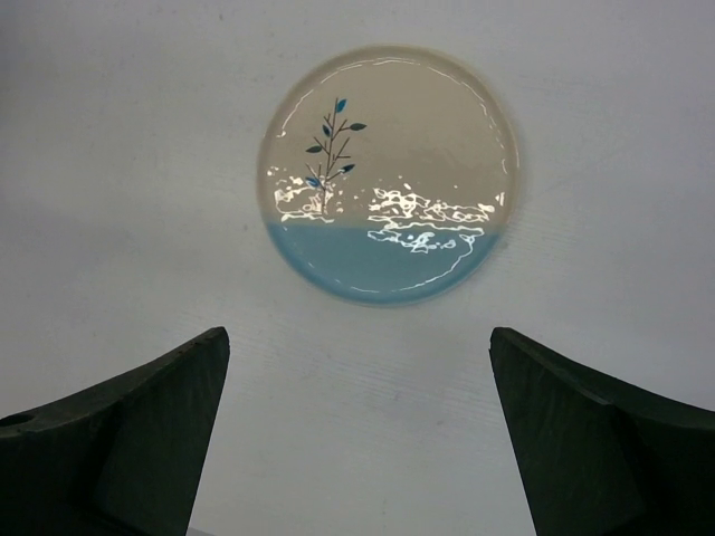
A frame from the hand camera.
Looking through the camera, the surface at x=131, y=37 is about 0.391 m away.
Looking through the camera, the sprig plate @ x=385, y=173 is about 0.352 m away.
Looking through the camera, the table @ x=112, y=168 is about 0.392 m away.
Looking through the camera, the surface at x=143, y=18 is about 0.389 m away.
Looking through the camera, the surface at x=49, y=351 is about 0.399 m away.
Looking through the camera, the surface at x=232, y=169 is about 0.374 m away.
